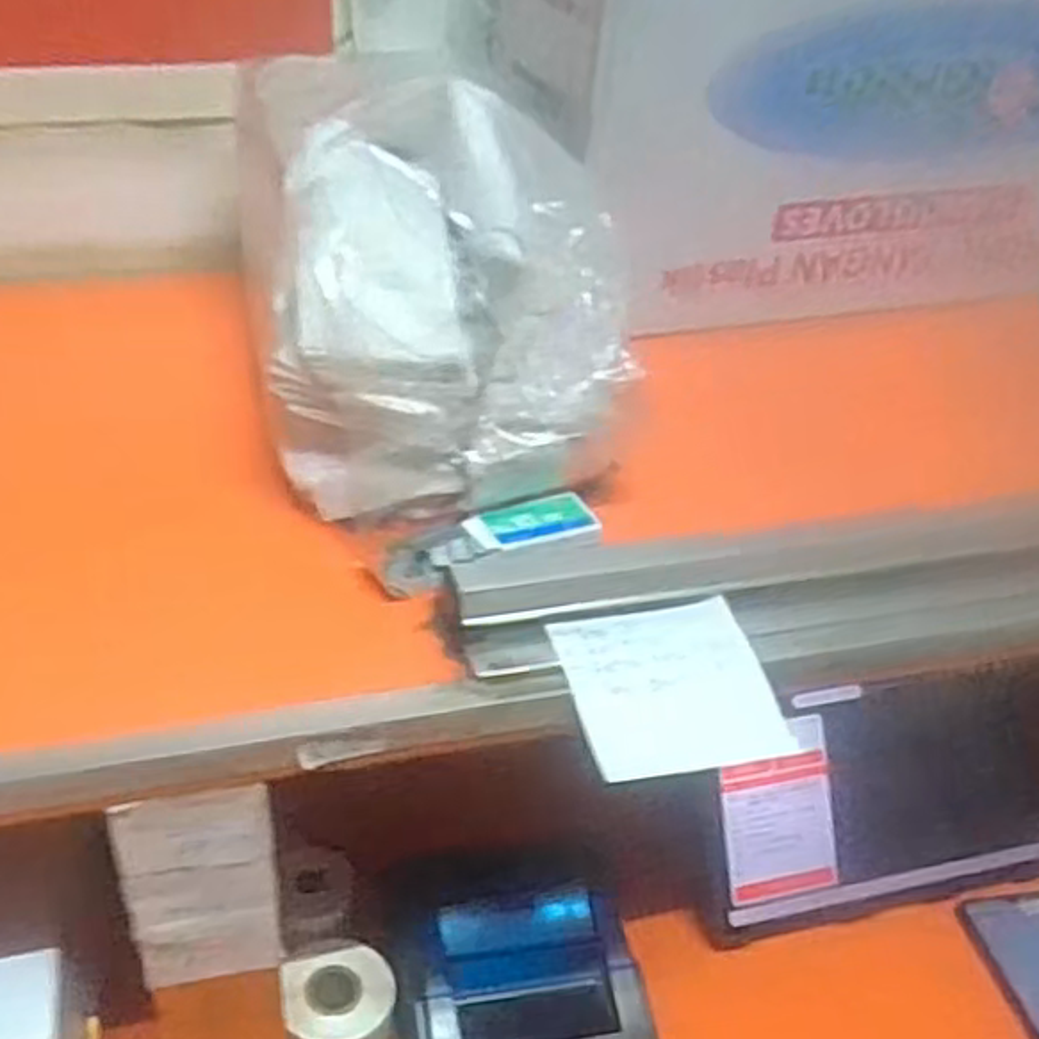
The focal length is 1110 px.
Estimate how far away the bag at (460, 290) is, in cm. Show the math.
Opposite edges: (422, 56), (422, 516)
True size: about 20.7 cm
Apparent size = 516 - 56 = 460 px
Depth = focal length * true size / apparent size = 1110 * 20.7 / 460 = 50.0 cm
